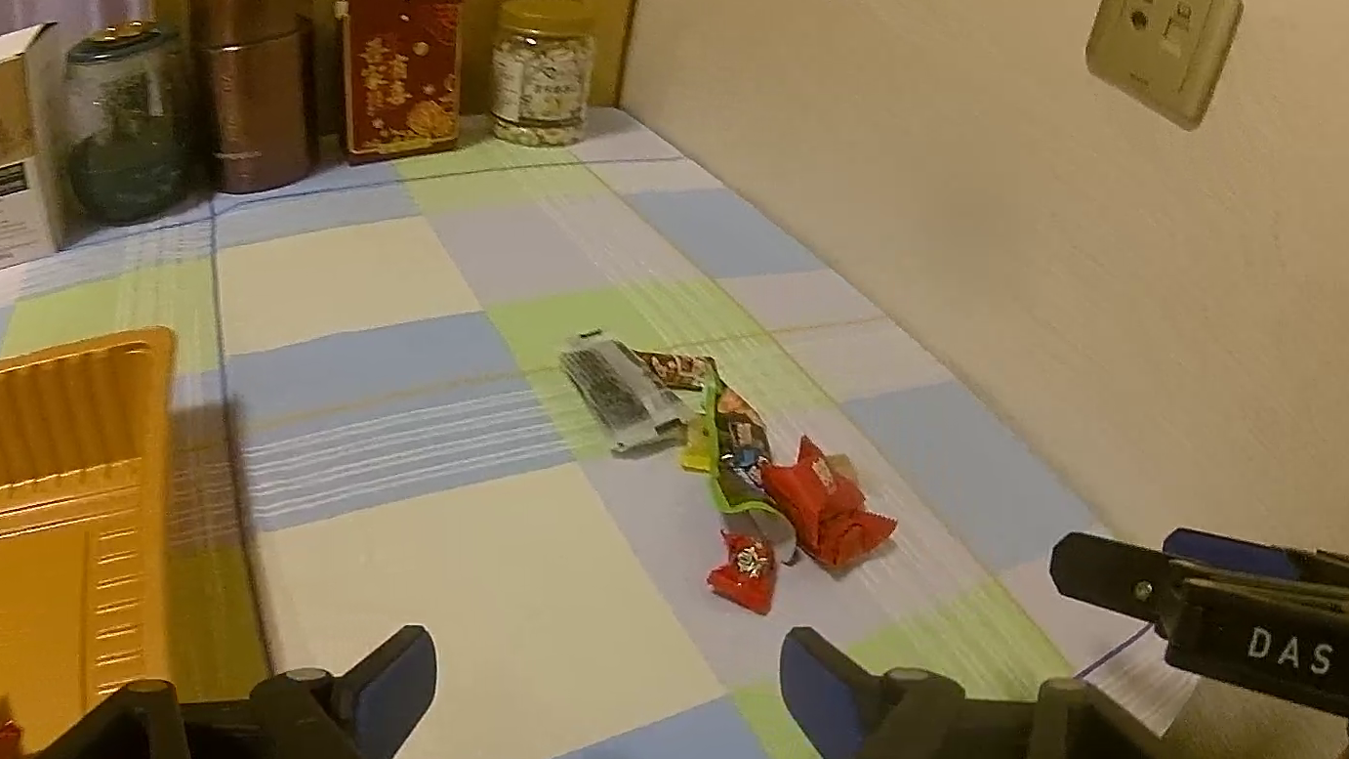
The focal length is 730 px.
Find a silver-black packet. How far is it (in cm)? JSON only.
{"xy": [616, 391], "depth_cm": 39.5}
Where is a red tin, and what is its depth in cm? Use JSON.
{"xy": [405, 74], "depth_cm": 56.6}
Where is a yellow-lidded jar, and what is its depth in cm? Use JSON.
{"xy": [541, 74], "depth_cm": 62.1}
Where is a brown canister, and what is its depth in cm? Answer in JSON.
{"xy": [254, 77], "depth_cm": 49.5}
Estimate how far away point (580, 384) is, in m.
0.404
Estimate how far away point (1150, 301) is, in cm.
34.0
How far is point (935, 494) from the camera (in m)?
0.400
